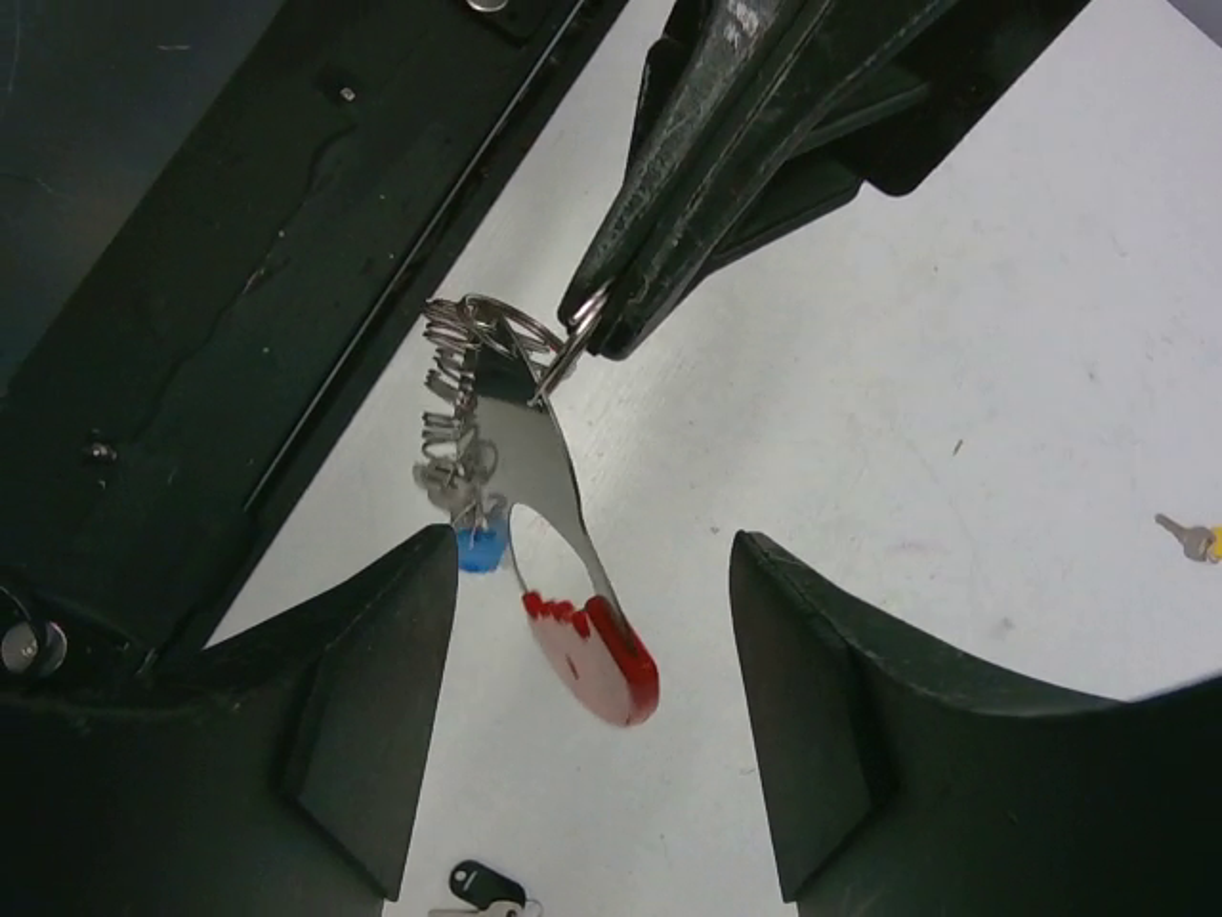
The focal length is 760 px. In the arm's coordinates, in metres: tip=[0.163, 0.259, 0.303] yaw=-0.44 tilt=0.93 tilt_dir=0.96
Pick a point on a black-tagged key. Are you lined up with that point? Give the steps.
Black-tagged key: at (482, 887)
Going straight down, the gripper lands at: (484, 506)
Offset right in the image: about 0.000 m
Offset up in the image: about -0.222 m
Image right, in the arm's axes = (cos(yaw), sin(yaw)) = (cos(-0.44), sin(-0.44)) = (0.905, -0.426)
Image up, in the arm's axes = (-sin(yaw), cos(yaw)) = (0.426, 0.905)
Move = offset right * image right + offset up * image up = 0.000 * (0.905, -0.426) + (-0.222) * (0.426, 0.905) = (-0.095, -0.201) m
Goal = tip + move = (0.163, 0.259) + (-0.095, -0.201) = (0.068, 0.058) m
Distance to move = sqrt((-0.095)^2 + (-0.201)^2) = 0.222 m
Lined up (within 0.02 m)? 0.222 >= 0.02, so no
